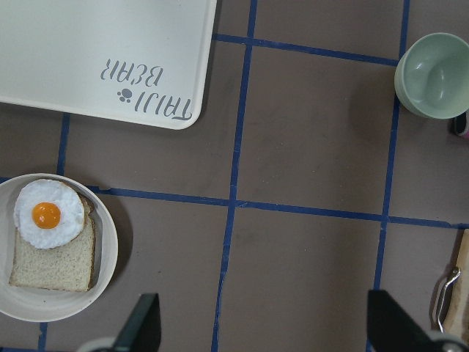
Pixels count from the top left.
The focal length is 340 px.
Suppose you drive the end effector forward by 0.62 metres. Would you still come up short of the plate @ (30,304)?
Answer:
No
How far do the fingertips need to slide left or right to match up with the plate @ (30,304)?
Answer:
Left by 0.30 metres
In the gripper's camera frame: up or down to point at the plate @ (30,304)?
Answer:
Down
